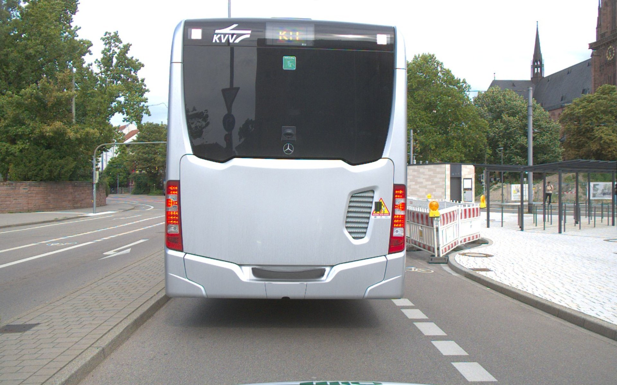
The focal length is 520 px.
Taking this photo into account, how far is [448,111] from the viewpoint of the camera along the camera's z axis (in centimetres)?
7621

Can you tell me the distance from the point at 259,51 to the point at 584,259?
963 cm

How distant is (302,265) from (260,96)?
167 centimetres

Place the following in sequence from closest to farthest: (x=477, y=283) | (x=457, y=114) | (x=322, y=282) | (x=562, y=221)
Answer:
(x=322, y=282) → (x=477, y=283) → (x=562, y=221) → (x=457, y=114)

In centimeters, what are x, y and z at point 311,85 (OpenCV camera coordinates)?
(-2, -99, 518)

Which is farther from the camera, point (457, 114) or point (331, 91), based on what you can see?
point (457, 114)

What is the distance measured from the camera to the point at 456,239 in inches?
507

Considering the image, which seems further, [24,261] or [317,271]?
[24,261]

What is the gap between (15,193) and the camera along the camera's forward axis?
3913cm

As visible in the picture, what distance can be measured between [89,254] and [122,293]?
6674 mm

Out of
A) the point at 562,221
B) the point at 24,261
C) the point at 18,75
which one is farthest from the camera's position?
the point at 18,75

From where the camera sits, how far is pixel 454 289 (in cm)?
813

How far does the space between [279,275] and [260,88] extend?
179 centimetres

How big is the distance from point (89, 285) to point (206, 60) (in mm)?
4394

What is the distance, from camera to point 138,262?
1015 cm

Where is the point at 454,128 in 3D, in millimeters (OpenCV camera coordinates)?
(20352, -8423, 74673)

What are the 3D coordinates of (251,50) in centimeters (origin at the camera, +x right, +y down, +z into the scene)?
(-61, -130, 511)

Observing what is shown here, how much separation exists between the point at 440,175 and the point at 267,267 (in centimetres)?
2502

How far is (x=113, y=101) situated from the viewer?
4550 centimetres

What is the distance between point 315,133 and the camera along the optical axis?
514cm

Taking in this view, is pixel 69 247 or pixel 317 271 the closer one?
pixel 317 271

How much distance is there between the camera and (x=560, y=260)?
11.3 meters

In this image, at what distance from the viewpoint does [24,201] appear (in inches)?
1570
